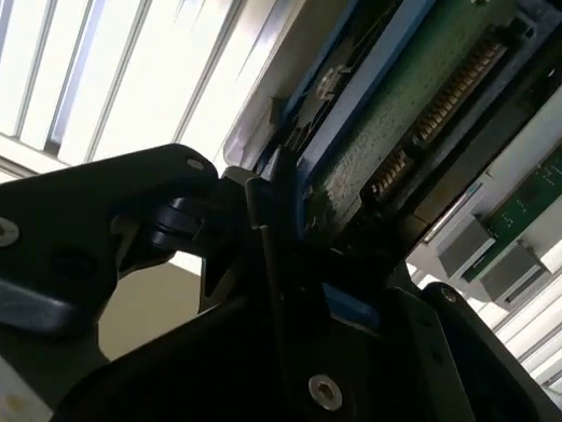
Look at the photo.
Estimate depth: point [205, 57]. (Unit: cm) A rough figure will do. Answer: Roughly 22 cm.
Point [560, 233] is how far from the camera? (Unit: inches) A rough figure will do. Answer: About 10 in.
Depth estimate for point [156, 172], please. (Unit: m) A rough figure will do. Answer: About 0.10 m from the camera.
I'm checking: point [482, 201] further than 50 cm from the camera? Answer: No
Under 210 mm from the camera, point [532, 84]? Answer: Yes
